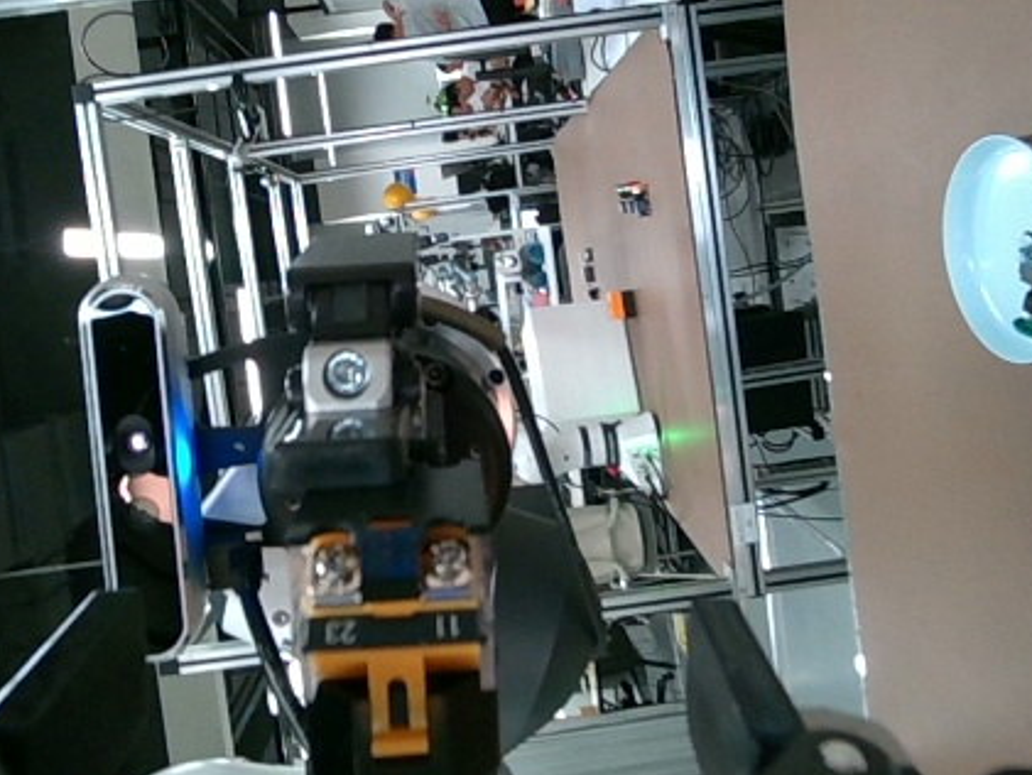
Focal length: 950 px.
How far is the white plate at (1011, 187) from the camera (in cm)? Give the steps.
Actual span ≈ 17.7 cm
Opposite edges: (1019, 141), (1019, 361)
Apparent span = 361 - 141 = 220 px
Distance = focal length · actual span / apparent span = 950 · 17.7 / 220 = 76.4 cm
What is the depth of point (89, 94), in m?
1.96
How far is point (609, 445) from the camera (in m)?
2.73
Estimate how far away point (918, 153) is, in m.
0.92
